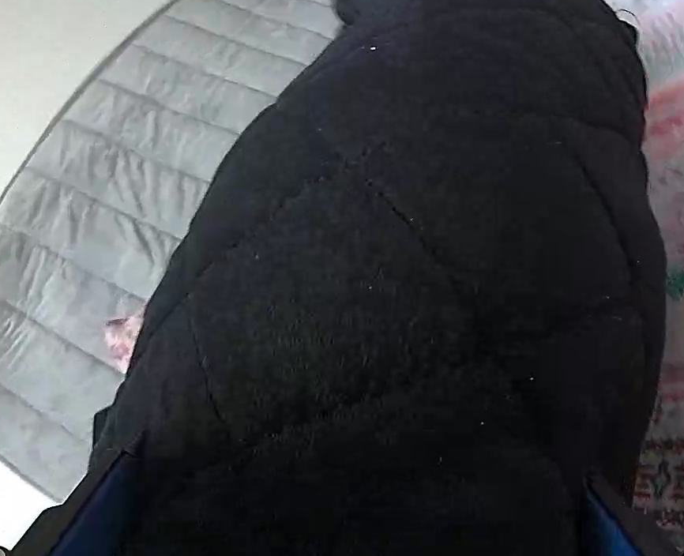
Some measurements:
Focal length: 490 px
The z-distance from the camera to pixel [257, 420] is 0.099 m.
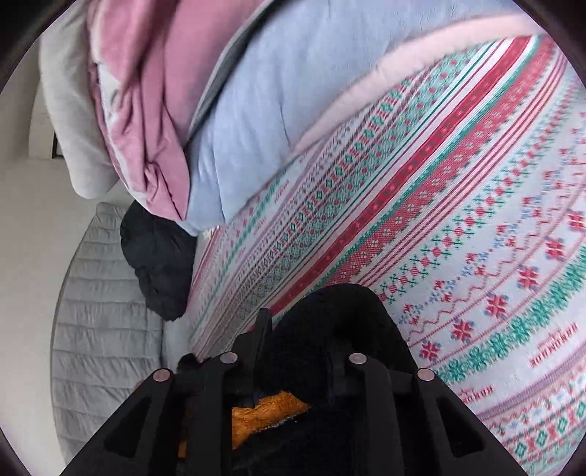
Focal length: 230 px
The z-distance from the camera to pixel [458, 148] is 0.126 m.
